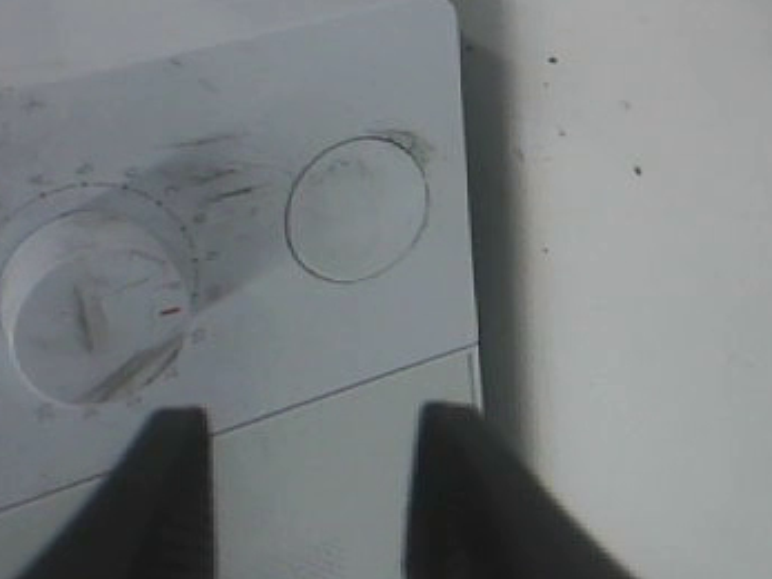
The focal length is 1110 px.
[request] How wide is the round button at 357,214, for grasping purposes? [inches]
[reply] approx. 1.4 in
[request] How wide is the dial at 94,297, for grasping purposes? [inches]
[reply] approx. 1.4 in
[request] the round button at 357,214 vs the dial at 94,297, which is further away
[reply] the round button
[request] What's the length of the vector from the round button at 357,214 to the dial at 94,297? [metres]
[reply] approx. 0.065 m
